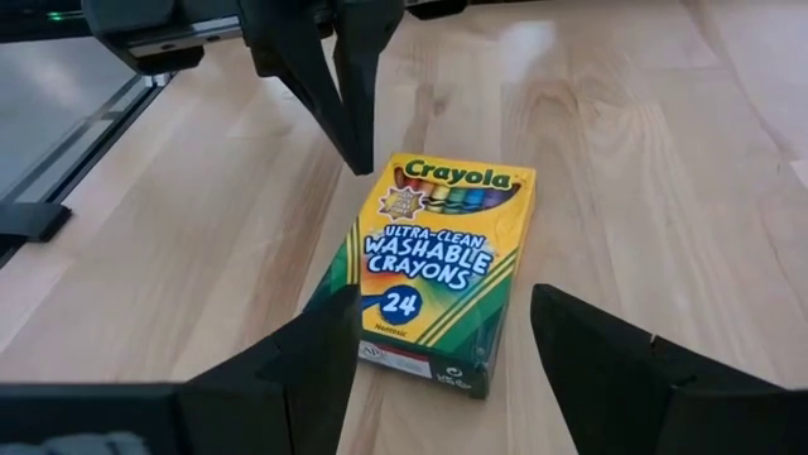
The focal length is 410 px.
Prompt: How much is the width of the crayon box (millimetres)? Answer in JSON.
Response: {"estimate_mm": 72}

